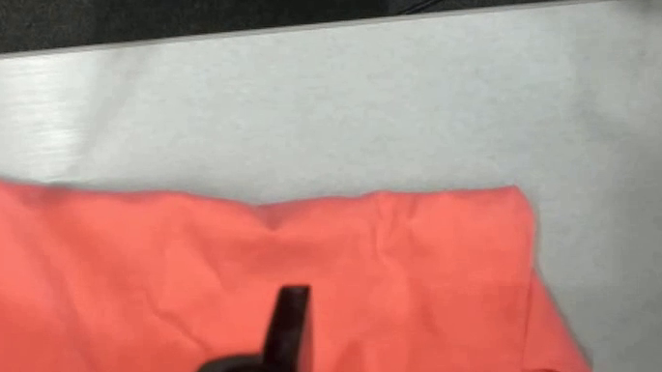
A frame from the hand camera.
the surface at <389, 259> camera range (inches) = 15.9
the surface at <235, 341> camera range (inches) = 16.0
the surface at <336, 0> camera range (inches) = 42.7
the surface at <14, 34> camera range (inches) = 42.9
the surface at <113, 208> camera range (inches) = 15.4
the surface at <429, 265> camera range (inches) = 15.8
